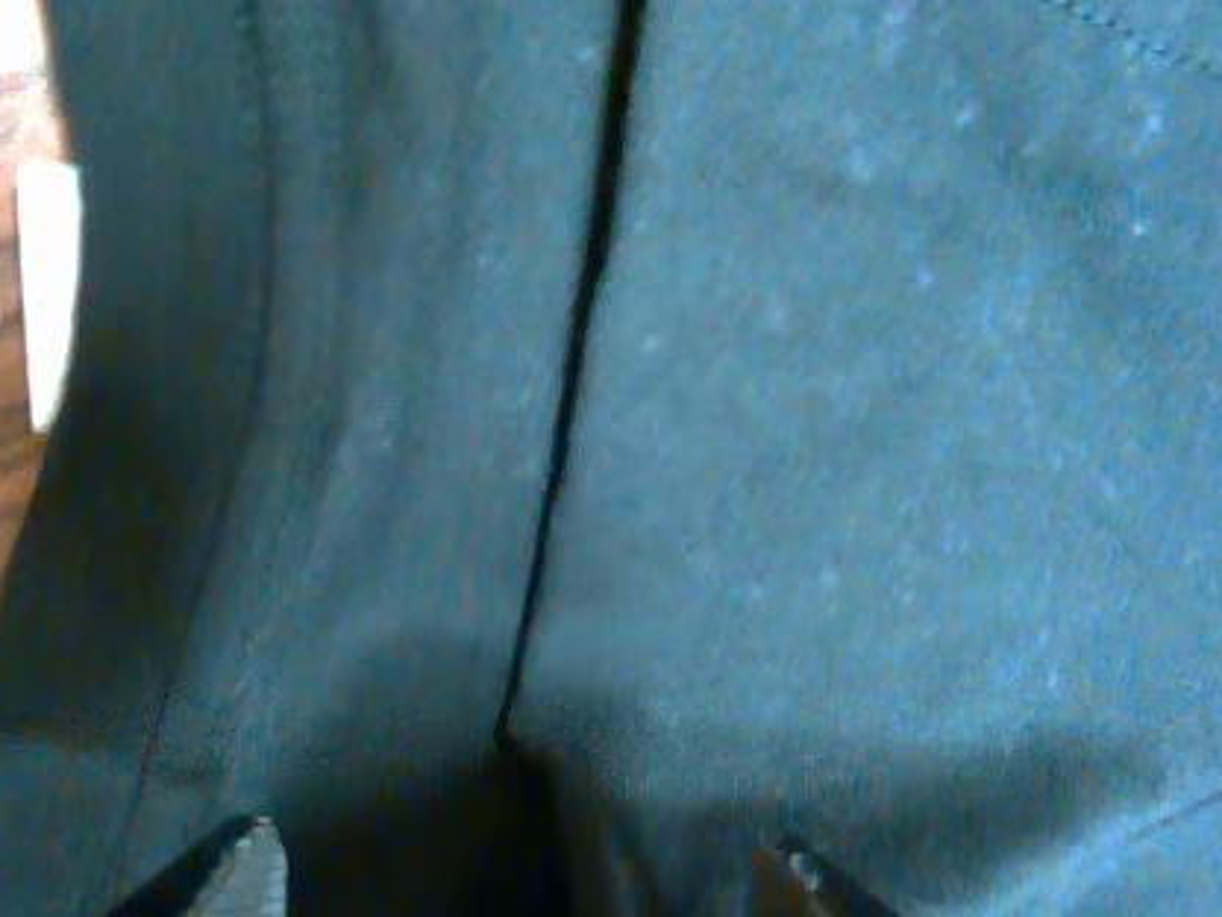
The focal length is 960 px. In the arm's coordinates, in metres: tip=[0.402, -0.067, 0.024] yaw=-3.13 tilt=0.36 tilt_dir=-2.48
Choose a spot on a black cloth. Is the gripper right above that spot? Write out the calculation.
Black cloth: pixel (762, 392)
Going straight down, the gripper lands at: (447, 738)
Gap right in the image ~ 0.042 m
Gap up in the image ~ 0.045 m
Image right, in the arm's axes = (cos(yaw), sin(yaw)) = (cos(-3.13), sin(-3.13)) = (-1.000, -0.012)
Image up, in the arm's axes = (-sin(yaw), cos(yaw)) = (0.012, -1.000)
Move = gap right * image right + gap up * image up = 0.042 * (-1.000, -0.012) + 0.045 * (0.012, -1.000) = (-0.041, -0.046) m
New position = tip + move = (0.402, -0.067) + (-0.041, -0.046) = (0.361, -0.113) m
Length of the move = sqrt((-0.041)**2 + (-0.046)**2) = 0.062 m
Lined up (within 0.02 m)? 0.062 >= 0.02, so no
